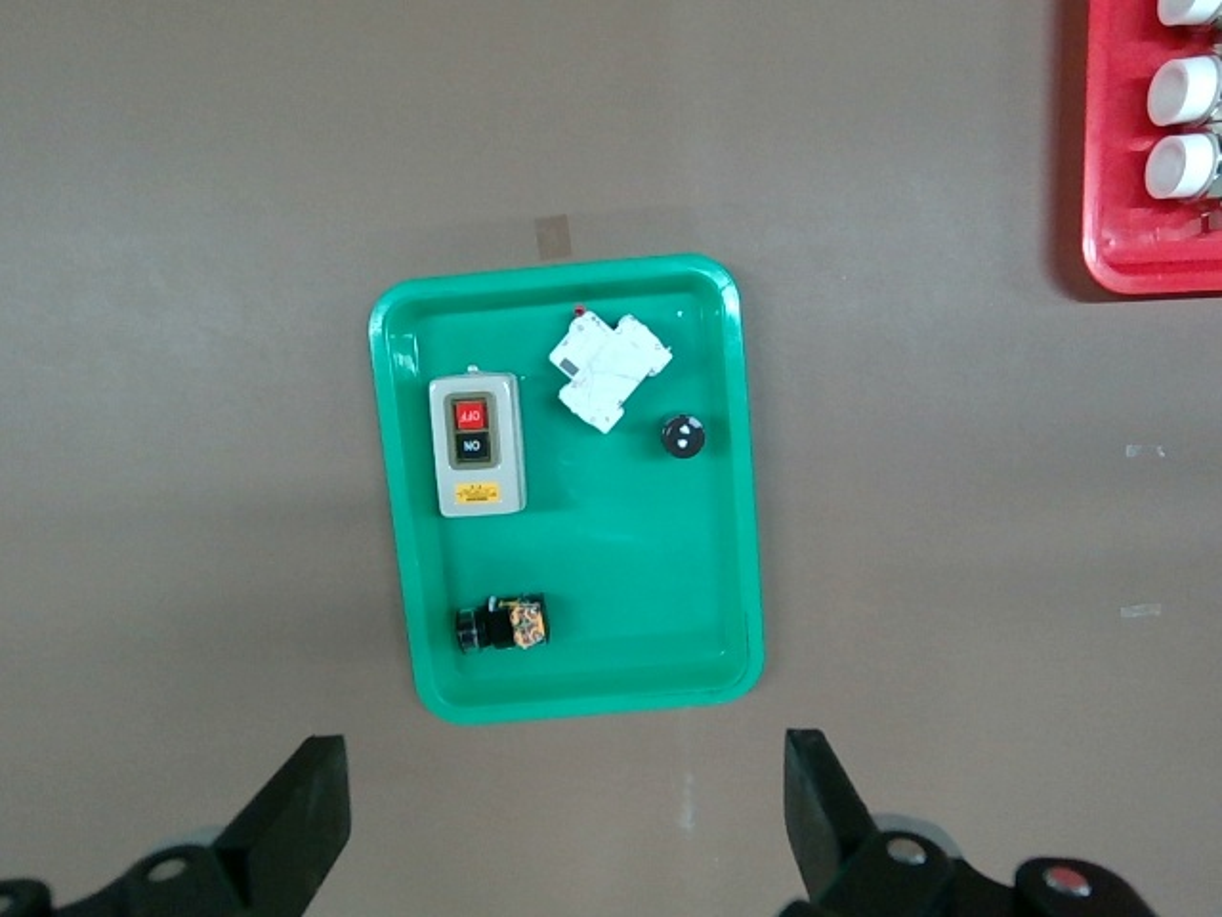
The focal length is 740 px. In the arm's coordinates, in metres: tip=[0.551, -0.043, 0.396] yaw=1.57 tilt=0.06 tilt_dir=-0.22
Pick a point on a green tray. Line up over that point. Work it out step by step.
Green tray: pixel (634, 535)
Where the gripper would land: (610, 471)
Error right in the picture ≈ 0.017 m
Error up in the picture ≈ -0.050 m
Picture right, in the arm's axes = (cos(yaw), sin(yaw)) = (cos(1.57), sin(1.57)) = (0.001, 1.000)
Picture up, in the arm's axes = (-sin(yaw), cos(yaw)) = (-1.000, 0.001)
Move = error right × picture right + error up × picture up = 0.017 × (0.001, 1.000) + (-0.050) × (-1.000, 0.001) = (0.050, 0.017) m
New position = tip + move = (0.551, -0.043) + (0.050, 0.017) = (0.601, -0.026) m
Distance to move = √(0.050² + 0.017²) = 0.053 m
Lined up already (within 0.02 m)? 0.053 ≥ 0.02, so no
